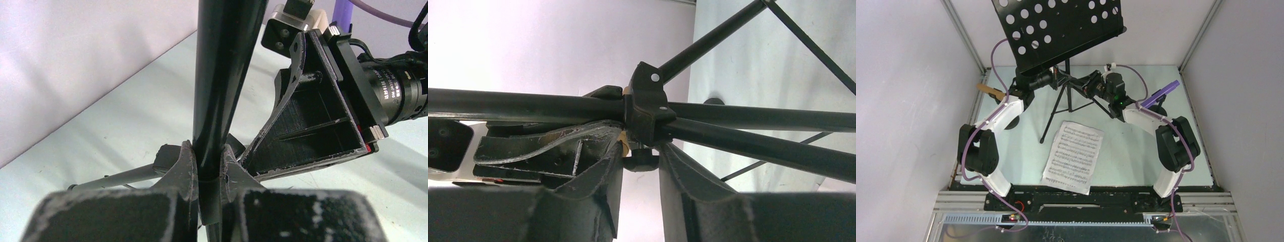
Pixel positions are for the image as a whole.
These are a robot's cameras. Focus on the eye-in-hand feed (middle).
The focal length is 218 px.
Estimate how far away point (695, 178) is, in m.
0.085
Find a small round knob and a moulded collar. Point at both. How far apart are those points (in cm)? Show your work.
Small round knob: at (640, 163), depth: about 14.3 cm
Moulded collar: at (647, 103), depth: about 13.7 cm
Difference in the image plane: about 3.9 cm
Depth difference = 14.3 - 13.7 = 0.6 cm
Distance = sqrt(difference in the image plane^2 + depth difference^2) = sqrt(3.9^2 + 0.6^2) = 3.9 cm
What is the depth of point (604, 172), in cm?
9.1
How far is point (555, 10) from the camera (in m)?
0.617
